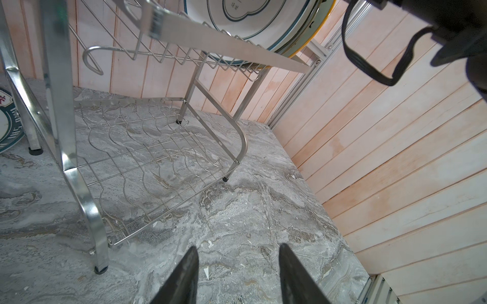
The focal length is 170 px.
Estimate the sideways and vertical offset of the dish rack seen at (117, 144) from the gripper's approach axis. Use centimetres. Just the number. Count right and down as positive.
[-27.3, 6.3]

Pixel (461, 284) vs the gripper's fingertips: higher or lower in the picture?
lower

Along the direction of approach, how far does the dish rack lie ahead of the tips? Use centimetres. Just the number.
29.0

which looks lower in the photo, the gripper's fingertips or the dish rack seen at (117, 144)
the gripper's fingertips

